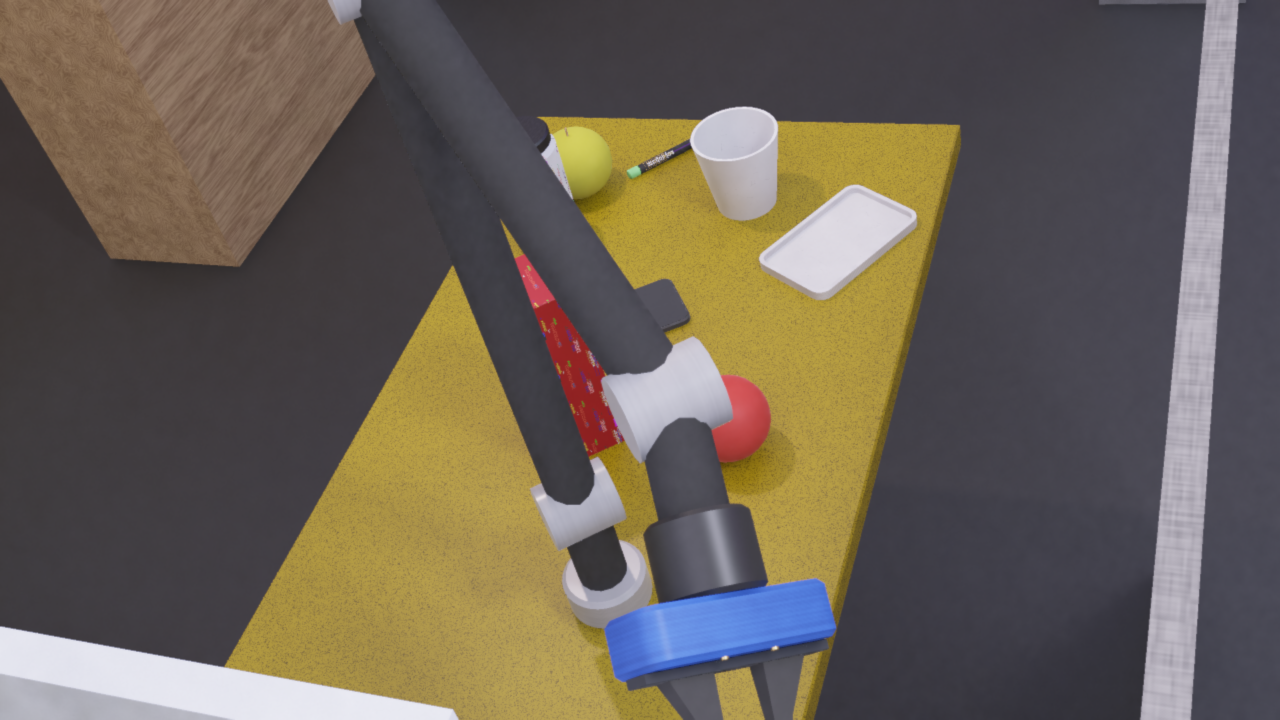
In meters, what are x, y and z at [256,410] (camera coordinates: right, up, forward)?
(-0.693, -0.091, 2.615)

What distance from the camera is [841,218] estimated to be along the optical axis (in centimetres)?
148.6

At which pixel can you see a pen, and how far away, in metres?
(659, 159), 1.611 metres

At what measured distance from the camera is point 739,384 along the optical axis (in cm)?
125.7

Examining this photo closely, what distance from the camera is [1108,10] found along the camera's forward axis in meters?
2.94

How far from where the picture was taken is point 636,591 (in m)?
1.17

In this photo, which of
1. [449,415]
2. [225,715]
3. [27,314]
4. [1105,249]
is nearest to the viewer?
[225,715]

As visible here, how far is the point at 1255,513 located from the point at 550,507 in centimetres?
132.0

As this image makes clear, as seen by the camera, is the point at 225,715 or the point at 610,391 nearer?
the point at 225,715

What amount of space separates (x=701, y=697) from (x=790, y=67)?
2414mm

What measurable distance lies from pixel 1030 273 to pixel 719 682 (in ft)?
4.95

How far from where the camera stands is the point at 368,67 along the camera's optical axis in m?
3.32

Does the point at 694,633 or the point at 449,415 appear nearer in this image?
the point at 694,633

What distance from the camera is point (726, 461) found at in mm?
1268

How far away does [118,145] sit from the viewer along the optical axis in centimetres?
276.7

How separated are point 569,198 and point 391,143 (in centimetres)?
238.5

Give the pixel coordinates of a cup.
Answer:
[742, 176]

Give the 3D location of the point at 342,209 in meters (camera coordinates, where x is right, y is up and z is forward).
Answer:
(-0.617, 0.312, 3.001)

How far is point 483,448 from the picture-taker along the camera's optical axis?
136.3cm
